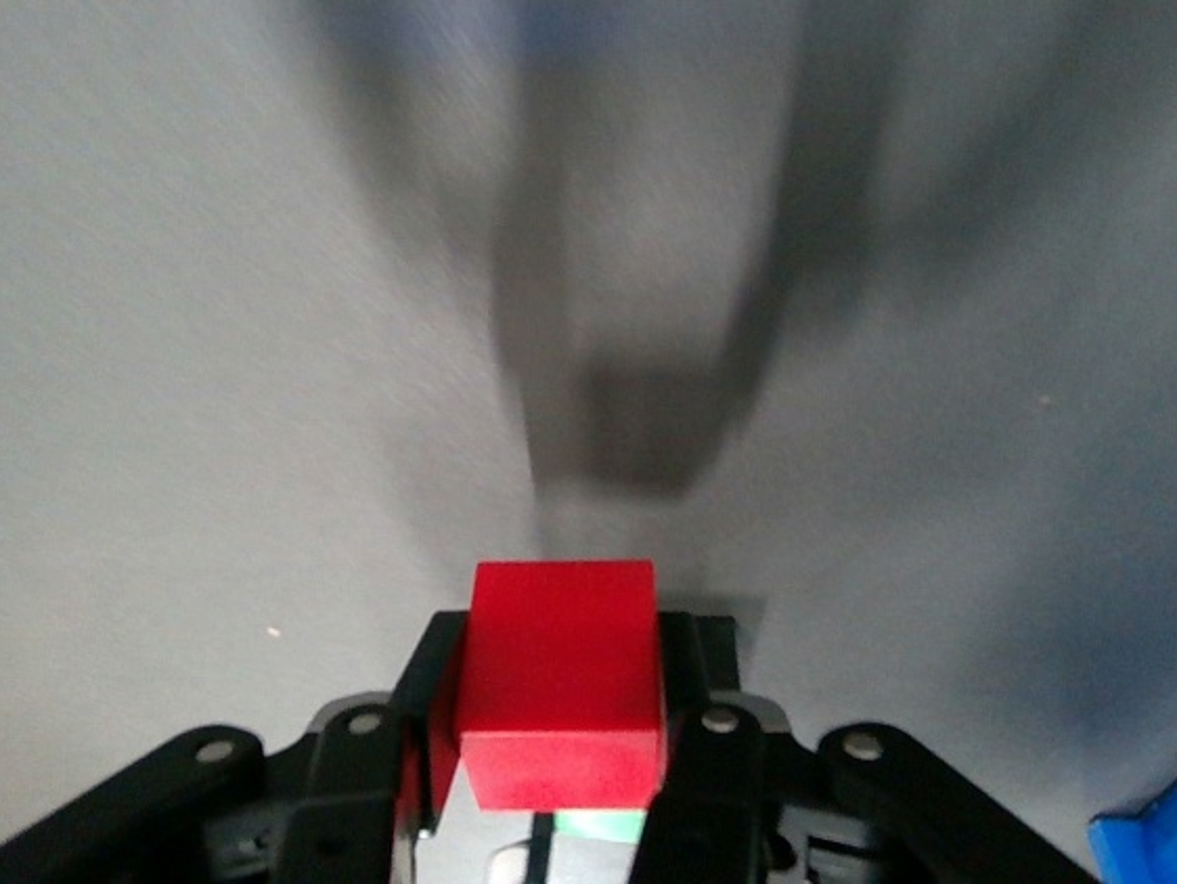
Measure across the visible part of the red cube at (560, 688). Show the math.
Actual size: about 4.4 cm
Opposite edges: (560, 562), (560, 809)
Apparent size = 809 - 562 = 247 px
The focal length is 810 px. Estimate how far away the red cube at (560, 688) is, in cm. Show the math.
Depth = focal length * actual size / apparent size = 810 * 4.4 / 247 = 14.4 cm
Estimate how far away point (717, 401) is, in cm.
17.3
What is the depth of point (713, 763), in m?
0.106
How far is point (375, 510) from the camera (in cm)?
19.9
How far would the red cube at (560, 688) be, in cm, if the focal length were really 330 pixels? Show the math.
Depth = focal length * actual size / apparent size = 330 * 4.4 / 247 = 5.9 cm
